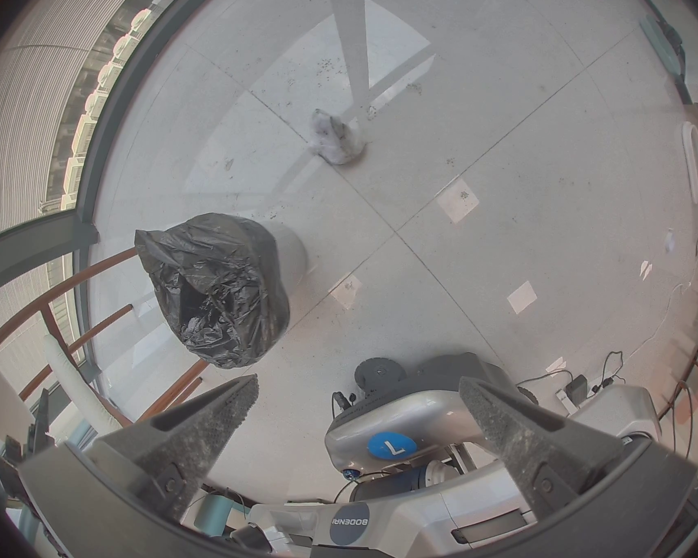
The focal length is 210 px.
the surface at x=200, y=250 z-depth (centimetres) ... 22
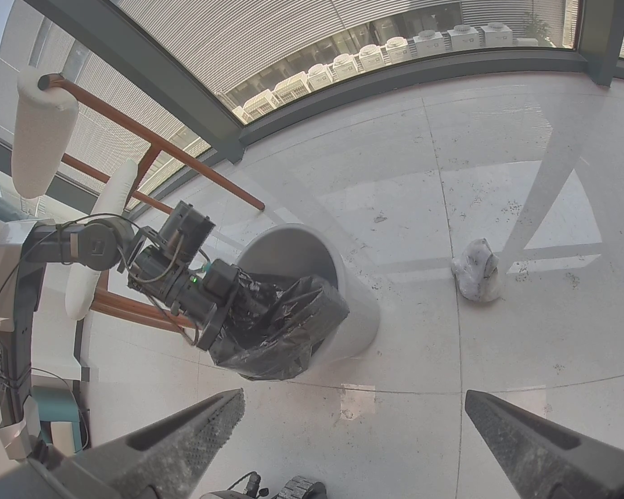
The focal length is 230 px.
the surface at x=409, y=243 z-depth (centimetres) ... 48
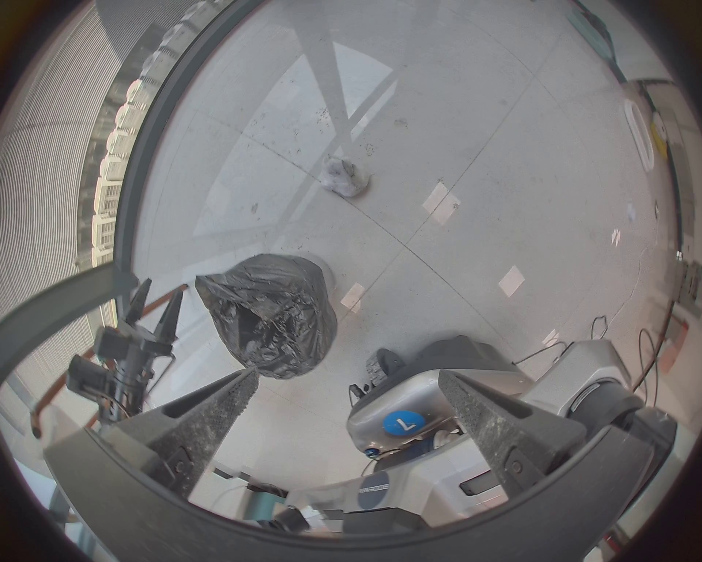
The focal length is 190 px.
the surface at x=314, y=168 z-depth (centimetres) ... 43
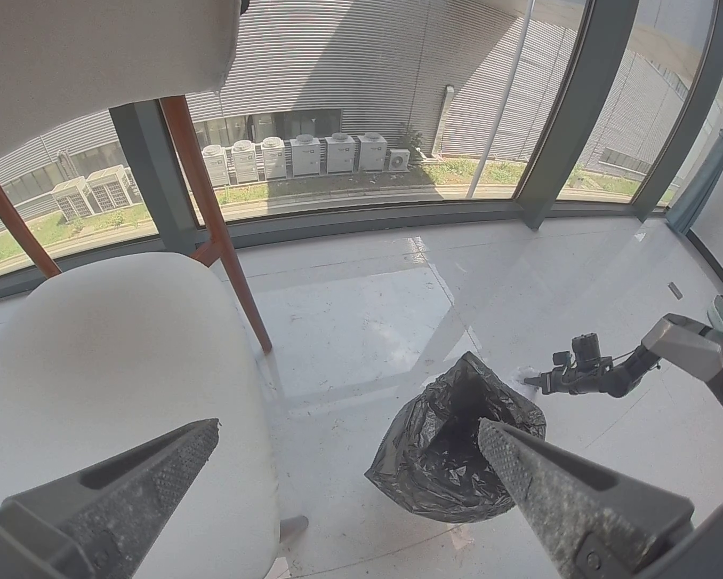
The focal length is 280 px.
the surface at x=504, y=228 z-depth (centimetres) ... 119
